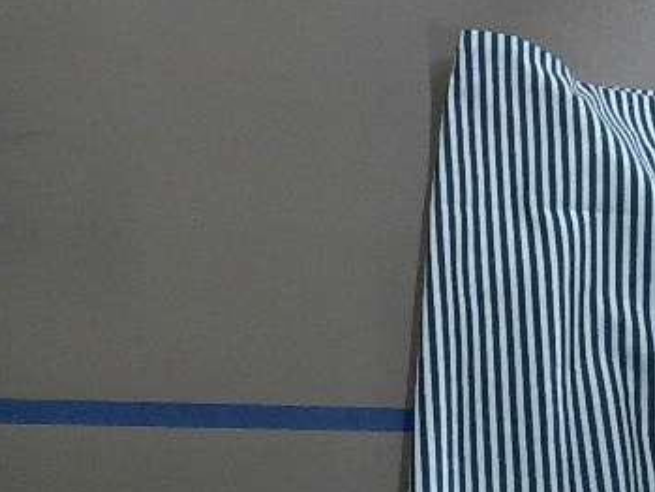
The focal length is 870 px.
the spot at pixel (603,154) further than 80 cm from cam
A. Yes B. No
B.
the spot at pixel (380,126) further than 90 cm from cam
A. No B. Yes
A.
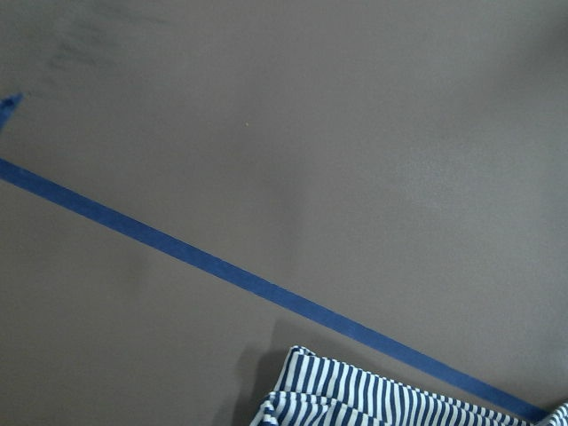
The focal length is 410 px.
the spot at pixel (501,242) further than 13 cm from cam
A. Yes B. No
A.
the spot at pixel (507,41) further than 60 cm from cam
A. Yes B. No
B.
